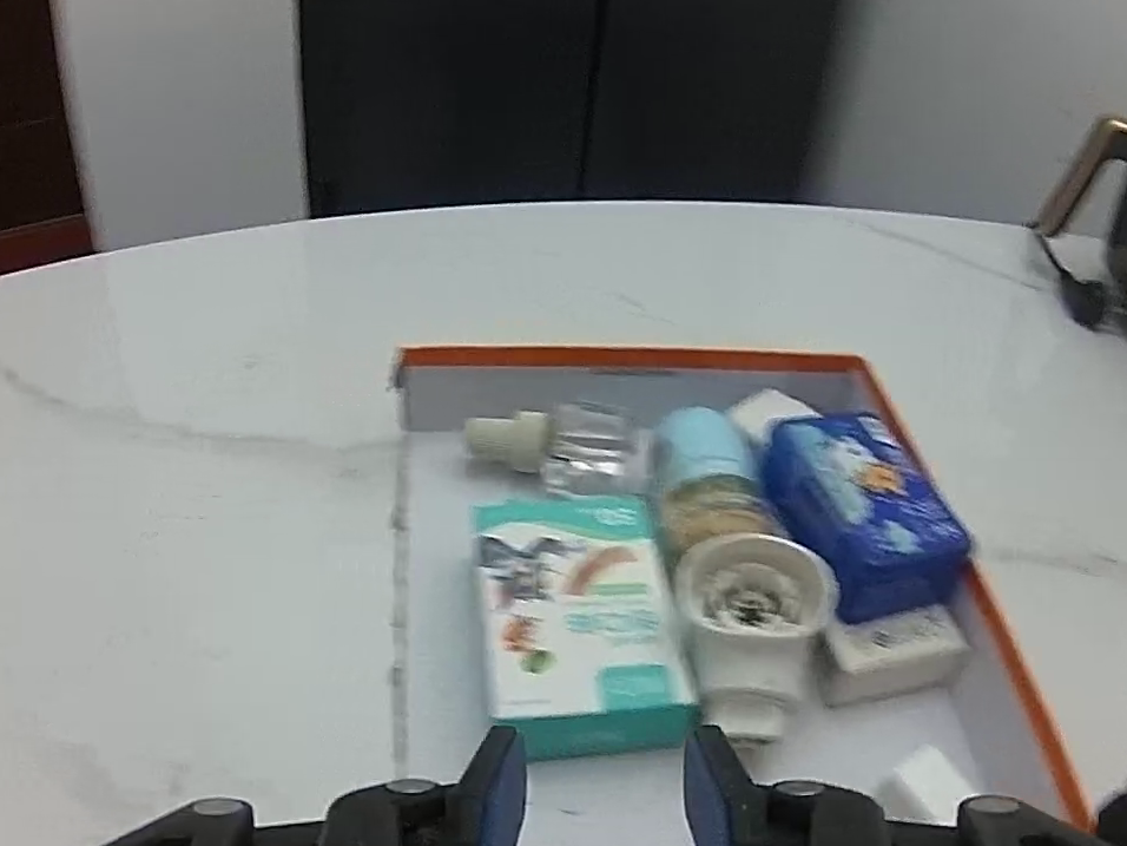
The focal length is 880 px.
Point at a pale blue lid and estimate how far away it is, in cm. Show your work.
Location: (697, 446)
Edge pixels: (655, 454), (746, 442)
Apparent size = √((746 - 655)² + (454 - 442)²) = 92 px
Real size ≈ 4.0 cm
Depth = focal length × real size / apparent size = 880 × 4.0 / 92 = 38.3 cm
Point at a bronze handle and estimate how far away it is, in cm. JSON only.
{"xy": [1115, 137], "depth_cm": 54.0}
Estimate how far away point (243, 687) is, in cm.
31.6
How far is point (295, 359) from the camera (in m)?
0.46
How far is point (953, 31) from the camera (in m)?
1.06
